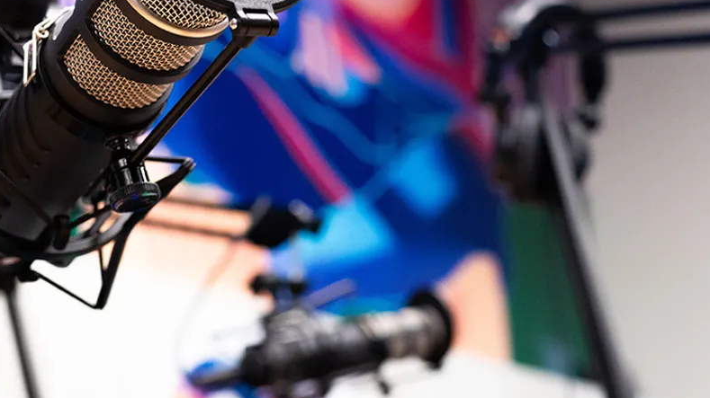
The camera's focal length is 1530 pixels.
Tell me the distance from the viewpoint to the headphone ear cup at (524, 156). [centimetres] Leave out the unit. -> 126.3
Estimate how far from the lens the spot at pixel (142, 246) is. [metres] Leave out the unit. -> 1.539
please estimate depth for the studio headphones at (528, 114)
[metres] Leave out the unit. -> 1.282
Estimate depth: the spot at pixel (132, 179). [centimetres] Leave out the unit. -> 82.7
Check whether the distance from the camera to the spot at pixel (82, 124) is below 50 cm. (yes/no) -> No.
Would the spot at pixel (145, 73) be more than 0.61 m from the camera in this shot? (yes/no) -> Yes.
